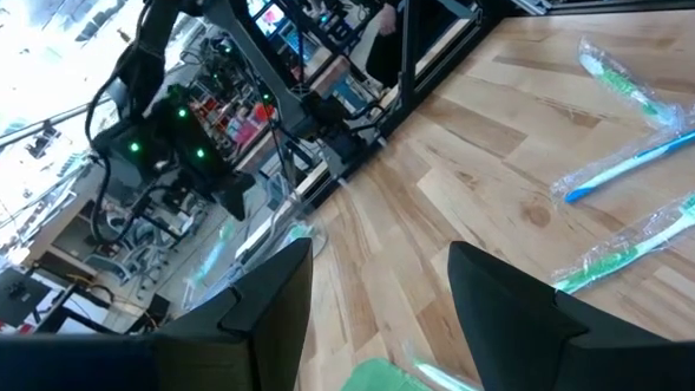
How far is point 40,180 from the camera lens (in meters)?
4.150

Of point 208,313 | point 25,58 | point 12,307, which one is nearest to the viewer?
point 208,313

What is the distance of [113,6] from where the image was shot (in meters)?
4.197

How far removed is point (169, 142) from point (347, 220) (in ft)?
0.949

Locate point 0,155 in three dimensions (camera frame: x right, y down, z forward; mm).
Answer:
(-3569, -413, 3938)

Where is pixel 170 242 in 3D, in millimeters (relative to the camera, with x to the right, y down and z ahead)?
(-2447, 653, 5298)

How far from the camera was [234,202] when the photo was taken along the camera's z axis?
519mm

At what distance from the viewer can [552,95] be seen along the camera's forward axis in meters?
0.441

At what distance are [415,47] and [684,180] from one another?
48.4cm

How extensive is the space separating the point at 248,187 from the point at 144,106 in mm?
164

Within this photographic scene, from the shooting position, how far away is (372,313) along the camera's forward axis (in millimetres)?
437

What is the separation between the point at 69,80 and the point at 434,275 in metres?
5.103

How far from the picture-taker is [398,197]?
55.6 centimetres

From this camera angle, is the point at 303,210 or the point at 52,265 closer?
the point at 303,210

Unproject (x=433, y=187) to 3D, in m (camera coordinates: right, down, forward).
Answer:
(0.115, -0.011, 0.508)

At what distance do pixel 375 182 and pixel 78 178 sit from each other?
4.951 metres

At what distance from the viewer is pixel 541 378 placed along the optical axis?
64mm

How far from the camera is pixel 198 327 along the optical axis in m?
0.061

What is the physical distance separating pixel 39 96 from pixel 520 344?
528.9 cm

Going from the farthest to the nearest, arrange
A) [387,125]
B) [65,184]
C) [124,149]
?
[65,184] → [387,125] → [124,149]

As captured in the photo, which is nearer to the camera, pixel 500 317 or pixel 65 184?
pixel 500 317

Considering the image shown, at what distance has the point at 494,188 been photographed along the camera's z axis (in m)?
0.418

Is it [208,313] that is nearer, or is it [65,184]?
[208,313]
